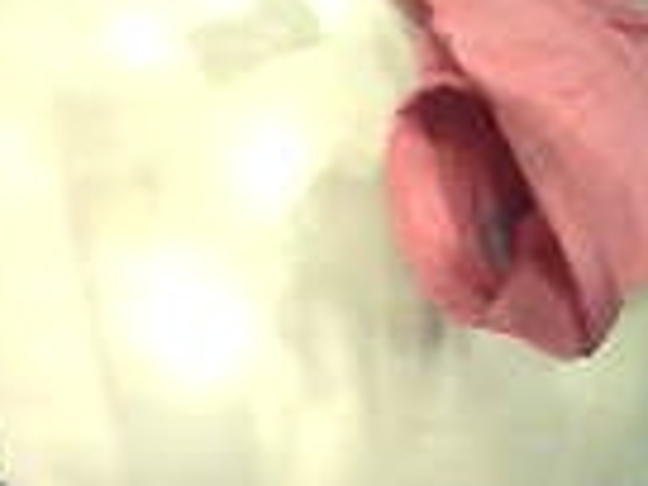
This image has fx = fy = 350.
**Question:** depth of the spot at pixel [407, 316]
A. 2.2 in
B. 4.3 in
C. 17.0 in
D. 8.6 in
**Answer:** D.

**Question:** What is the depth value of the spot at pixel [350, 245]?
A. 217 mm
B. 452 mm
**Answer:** A.

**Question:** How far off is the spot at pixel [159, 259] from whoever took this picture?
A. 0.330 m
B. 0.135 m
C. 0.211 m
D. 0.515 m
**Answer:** C.

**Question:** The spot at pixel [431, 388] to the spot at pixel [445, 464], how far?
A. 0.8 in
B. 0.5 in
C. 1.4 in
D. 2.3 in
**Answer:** D.

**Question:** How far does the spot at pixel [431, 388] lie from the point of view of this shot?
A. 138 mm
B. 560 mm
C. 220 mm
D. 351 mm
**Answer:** C.

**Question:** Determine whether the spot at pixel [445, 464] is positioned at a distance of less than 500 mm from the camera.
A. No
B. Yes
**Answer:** B.

